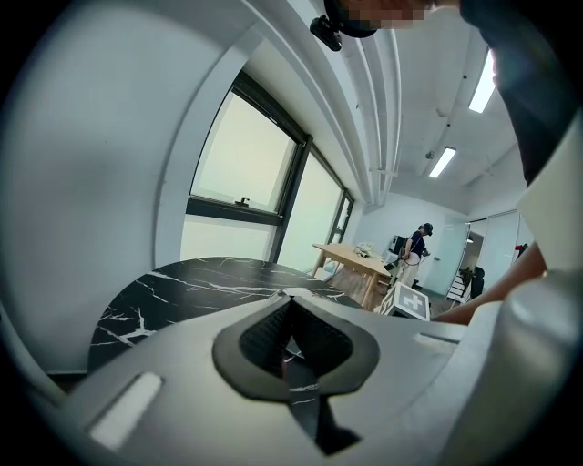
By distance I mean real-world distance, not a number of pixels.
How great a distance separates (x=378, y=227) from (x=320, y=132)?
3529 mm

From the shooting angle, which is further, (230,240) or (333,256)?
(333,256)

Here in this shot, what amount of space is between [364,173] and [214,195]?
7.407ft

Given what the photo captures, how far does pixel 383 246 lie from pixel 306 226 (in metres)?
3.029

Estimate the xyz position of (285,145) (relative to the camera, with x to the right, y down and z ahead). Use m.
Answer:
(-0.046, -0.770, 1.137)

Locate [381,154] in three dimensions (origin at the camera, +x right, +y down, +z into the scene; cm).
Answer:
(121.3, -101.1, 151.1)

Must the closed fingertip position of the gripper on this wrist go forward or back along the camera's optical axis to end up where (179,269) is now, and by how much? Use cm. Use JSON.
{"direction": "forward", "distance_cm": 27.3}

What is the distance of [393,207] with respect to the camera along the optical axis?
3.483 meters

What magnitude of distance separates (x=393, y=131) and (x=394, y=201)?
3331 mm

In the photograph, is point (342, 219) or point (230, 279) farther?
point (342, 219)

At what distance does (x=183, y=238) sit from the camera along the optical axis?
0.707m

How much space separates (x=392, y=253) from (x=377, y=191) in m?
1.688

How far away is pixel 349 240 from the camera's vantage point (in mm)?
3423

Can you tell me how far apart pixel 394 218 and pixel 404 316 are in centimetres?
440.9

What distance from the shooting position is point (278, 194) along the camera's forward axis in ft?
4.153

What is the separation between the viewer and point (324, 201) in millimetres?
2112

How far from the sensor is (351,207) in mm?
3398

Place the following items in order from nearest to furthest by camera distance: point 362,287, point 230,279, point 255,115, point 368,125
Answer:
point 230,279, point 255,115, point 368,125, point 362,287

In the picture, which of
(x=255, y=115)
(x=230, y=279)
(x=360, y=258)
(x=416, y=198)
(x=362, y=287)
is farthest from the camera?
(x=416, y=198)

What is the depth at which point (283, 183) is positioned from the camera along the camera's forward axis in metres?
1.254

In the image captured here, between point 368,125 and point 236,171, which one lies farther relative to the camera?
point 368,125

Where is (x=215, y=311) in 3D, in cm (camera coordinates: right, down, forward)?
(-18.7, 20.6, 28.8)

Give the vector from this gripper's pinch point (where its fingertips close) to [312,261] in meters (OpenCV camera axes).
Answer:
(0.405, 0.545, 2.379)

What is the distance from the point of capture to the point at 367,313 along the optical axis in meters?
0.073

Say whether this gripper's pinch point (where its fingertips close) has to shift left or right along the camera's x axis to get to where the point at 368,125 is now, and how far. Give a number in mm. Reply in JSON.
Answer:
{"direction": "right", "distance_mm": 712}

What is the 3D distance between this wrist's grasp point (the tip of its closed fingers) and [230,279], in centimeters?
42.0

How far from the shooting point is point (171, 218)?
14.67 inches
